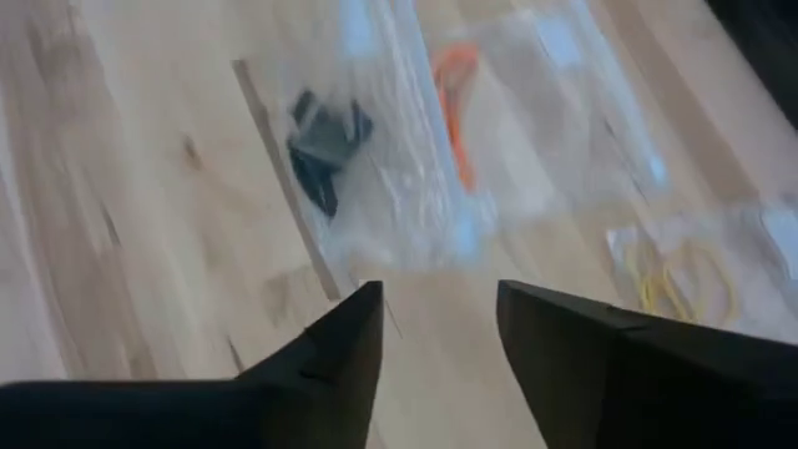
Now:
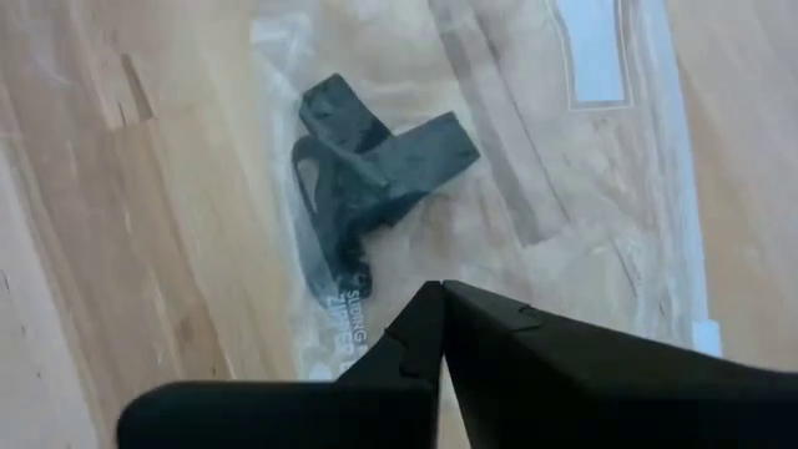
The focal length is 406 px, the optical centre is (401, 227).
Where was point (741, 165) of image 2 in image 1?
[458, 247]
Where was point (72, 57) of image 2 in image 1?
[75, 213]
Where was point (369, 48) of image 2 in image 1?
[242, 195]
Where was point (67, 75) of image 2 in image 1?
[72, 223]
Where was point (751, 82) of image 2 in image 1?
[462, 199]
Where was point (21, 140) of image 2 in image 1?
[45, 262]
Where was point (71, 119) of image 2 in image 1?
[73, 248]
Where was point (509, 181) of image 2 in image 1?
[322, 266]
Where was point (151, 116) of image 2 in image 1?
[119, 243]
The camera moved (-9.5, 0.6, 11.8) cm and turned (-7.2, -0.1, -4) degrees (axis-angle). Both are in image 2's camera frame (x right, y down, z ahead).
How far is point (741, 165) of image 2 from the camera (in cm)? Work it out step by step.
Same point in image 1: (458, 247)
Lens distortion: small
Without the rotation = (458, 247) rotated by (7.2, 0.1, 4) degrees = (459, 200)
Disparity in x = 459 - 741 = -282 px
Pixels from centre = 459 - 401 = 58 px
Depth = (focal length * move right - pixels from centre * move ahead) / disparity = (406 * (-9.5) - 58 * 11.8) / (-282) = (-3857 - 684.4) / (-282) = -4541.4 / (-282) = 16.1 cm
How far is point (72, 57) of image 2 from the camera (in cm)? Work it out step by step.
Same point in image 1: (75, 213)
Lens distortion: small
Without the rotation = (75, 213) rotated by (7.2, 0.1, 4) degrees = (75, 138)
Disparity in y = 138 - 57 = 81 px
Pixels from centre = 138 - 227 = -89 px
Depth = (focal length * move down - pixels from centre * move ahead) / disparity = (406 * 0.6 - (-89) * 11.8) / 81 = (243.6 - (-1050.2)) / 81 = 1293.8 / 81 = 16.0 cm
